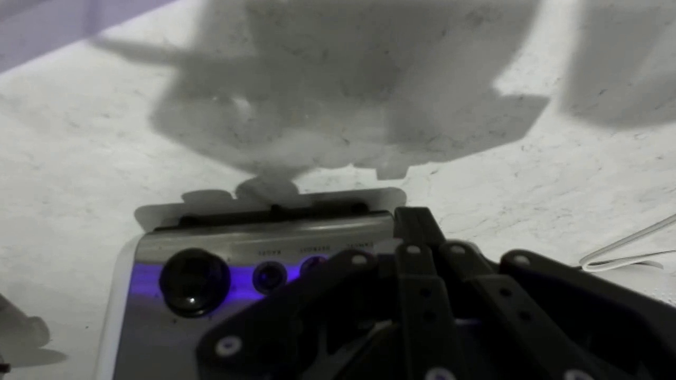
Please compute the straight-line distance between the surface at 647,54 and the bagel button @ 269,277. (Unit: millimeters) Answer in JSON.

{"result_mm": 186}

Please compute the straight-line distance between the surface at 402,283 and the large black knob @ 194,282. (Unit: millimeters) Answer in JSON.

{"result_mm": 105}

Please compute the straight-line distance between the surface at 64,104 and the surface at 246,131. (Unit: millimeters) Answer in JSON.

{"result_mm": 66}

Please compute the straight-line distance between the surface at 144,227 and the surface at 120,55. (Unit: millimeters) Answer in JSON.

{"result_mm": 131}

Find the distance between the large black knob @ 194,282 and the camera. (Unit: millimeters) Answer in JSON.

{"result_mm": 168}

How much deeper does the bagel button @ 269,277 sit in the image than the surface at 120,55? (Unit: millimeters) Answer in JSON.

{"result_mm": 58}

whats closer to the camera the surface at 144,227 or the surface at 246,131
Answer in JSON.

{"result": "surface at 246,131"}

